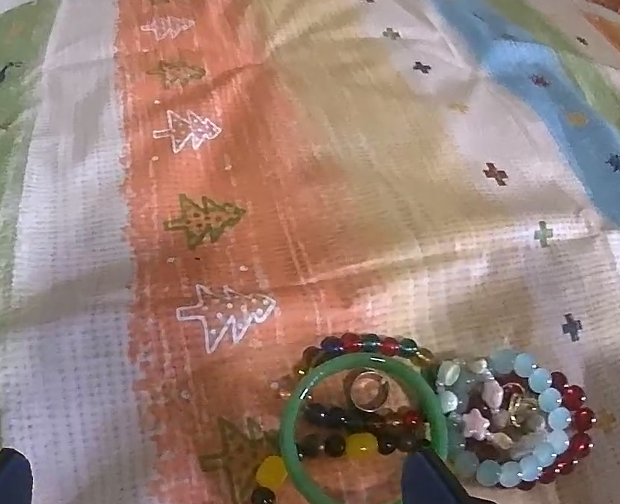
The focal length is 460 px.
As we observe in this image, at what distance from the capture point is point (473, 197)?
0.27 metres

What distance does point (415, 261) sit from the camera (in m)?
0.23

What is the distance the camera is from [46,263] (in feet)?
0.69

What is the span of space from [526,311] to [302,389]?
0.13 meters

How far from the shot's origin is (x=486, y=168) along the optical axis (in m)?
0.29

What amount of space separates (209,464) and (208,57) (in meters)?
0.28

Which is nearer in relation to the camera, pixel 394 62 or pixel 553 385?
pixel 553 385

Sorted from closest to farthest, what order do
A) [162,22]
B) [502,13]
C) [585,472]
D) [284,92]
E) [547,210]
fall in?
1. [585,472]
2. [547,210]
3. [284,92]
4. [162,22]
5. [502,13]

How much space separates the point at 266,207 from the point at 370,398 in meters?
0.11

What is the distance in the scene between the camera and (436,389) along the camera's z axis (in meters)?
0.20

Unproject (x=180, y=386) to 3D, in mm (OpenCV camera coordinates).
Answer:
(-54, 57, 183)

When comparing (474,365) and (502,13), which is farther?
(502,13)

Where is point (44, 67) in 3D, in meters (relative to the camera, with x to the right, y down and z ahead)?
(-0.198, -0.157, 0.301)

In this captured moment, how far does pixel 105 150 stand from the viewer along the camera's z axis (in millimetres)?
256

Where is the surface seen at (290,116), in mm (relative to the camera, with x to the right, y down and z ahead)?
(-10, -88, 291)

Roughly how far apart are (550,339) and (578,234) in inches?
3.04

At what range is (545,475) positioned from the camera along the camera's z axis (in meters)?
0.18

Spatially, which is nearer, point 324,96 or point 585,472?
point 585,472

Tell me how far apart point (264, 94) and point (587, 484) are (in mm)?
303

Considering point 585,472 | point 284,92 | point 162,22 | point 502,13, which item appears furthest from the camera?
point 502,13

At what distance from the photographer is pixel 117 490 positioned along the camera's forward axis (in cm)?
15.1

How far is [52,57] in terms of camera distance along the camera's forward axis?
30.8 centimetres

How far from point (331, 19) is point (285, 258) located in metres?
0.26
